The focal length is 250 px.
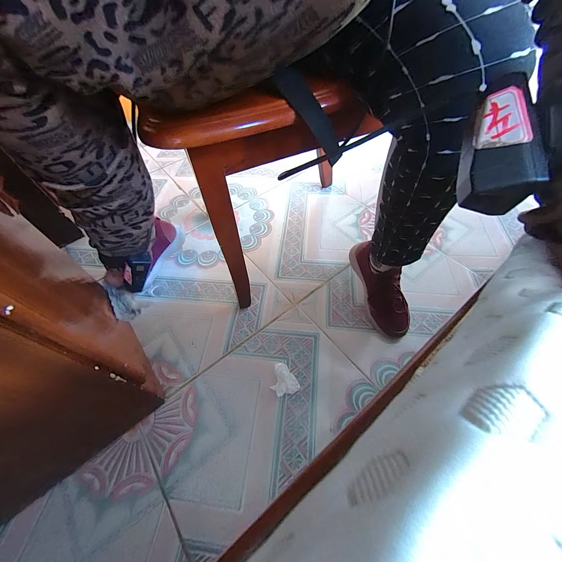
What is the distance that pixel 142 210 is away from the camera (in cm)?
34.2

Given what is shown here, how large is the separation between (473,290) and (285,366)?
1.568 ft

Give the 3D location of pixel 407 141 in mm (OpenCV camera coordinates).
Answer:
(146, -163, 293)

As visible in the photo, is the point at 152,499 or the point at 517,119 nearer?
the point at 517,119

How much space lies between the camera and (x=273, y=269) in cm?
67.0

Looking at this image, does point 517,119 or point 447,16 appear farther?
point 447,16

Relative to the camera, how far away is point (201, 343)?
563 millimetres

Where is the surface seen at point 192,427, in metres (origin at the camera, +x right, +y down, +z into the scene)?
(-0.165, 0.273, 0.470)

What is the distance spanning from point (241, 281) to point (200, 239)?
303 mm

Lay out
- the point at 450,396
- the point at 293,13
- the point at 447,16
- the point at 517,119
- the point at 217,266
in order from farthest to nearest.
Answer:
the point at 217,266 > the point at 447,16 > the point at 293,13 > the point at 517,119 > the point at 450,396

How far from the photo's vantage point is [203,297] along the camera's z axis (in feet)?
2.072

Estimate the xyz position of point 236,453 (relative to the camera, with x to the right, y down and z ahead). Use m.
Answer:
(-0.079, 0.303, 0.444)

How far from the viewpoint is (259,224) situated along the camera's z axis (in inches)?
30.32

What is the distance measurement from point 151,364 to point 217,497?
0.276 meters

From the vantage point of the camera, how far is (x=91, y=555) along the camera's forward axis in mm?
382

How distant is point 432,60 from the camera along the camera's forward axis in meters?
0.236

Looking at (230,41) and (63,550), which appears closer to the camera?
(230,41)

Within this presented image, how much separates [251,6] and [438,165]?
24.8cm

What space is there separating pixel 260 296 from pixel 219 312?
4.17 inches

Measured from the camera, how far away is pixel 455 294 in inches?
23.36

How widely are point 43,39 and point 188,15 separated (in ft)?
0.269

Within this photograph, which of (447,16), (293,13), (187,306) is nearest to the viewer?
(293,13)

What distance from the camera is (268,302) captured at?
0.612 metres
